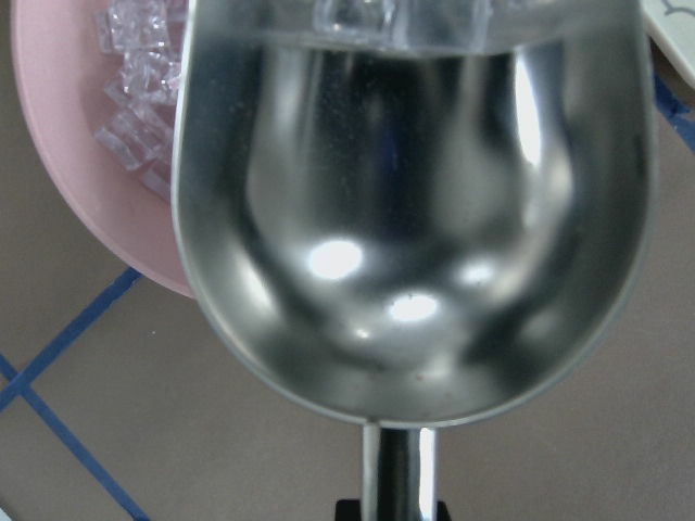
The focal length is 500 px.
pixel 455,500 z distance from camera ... 30.1 cm
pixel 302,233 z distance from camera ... 12.3 cm
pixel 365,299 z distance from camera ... 12.1 cm
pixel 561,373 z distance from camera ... 10.7 cm
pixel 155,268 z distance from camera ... 20.1 cm
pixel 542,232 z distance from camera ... 11.4 cm
